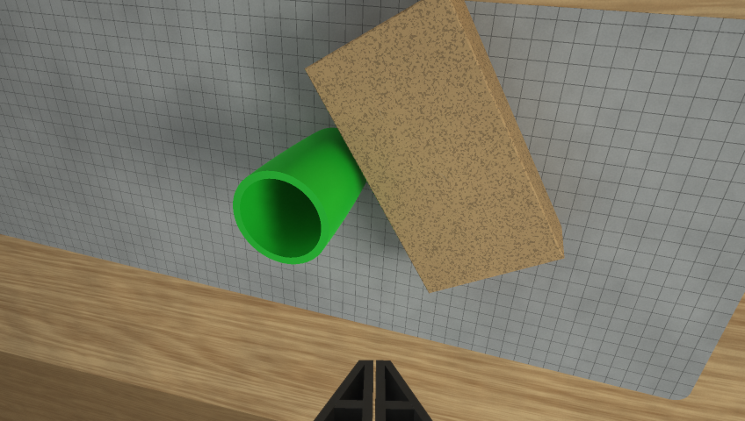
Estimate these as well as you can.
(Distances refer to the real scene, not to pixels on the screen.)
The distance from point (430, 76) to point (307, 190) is 81 millimetres.
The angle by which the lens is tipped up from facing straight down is 33°.
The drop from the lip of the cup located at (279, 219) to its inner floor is 78 millimetres.
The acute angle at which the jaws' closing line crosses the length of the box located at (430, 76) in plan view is 60°.
